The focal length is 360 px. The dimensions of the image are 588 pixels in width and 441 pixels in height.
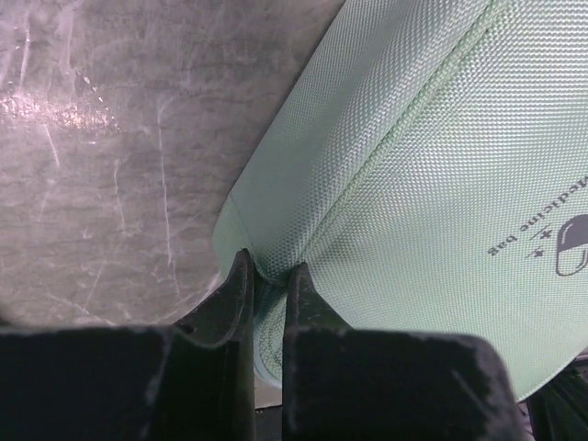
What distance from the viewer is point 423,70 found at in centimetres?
11.4

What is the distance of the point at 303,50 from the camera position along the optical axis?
17.5cm

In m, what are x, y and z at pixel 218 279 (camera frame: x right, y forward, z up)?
(-0.049, 0.235, -0.037)

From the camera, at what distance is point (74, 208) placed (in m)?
0.180

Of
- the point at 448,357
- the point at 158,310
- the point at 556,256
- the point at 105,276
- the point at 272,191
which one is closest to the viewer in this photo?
the point at 448,357

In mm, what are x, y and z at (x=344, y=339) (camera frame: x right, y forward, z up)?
(5, 34, -11)

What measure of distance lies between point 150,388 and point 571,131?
16.6cm

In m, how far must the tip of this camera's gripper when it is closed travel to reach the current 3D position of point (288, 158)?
0.045

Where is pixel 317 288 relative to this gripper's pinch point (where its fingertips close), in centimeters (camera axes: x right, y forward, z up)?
(1.6, 0.1, -1.0)

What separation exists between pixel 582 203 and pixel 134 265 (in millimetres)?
228

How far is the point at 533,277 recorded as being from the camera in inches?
6.97

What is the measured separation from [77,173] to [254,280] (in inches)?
4.48

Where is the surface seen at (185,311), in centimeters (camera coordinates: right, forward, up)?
(-7.2, 24.0, -6.0)

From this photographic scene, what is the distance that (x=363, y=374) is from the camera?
1.24 inches

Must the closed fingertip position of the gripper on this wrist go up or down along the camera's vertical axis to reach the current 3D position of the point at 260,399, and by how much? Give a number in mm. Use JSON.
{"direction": "down", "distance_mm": 18}

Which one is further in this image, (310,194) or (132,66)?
(132,66)

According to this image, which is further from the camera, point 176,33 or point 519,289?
point 519,289

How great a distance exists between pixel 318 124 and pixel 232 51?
0.060 metres

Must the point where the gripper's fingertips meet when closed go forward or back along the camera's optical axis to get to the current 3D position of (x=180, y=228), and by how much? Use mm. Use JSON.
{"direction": "forward", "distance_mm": 56}

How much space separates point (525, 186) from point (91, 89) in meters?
0.189

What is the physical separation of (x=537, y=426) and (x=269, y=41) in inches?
13.27

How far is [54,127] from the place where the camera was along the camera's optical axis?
0.158 meters

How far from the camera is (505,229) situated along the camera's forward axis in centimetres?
15.7

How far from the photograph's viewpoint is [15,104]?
0.149m

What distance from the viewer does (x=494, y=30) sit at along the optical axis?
113mm

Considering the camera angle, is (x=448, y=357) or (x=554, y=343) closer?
(x=448, y=357)

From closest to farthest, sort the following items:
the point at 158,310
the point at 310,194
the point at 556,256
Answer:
the point at 310,194
the point at 556,256
the point at 158,310
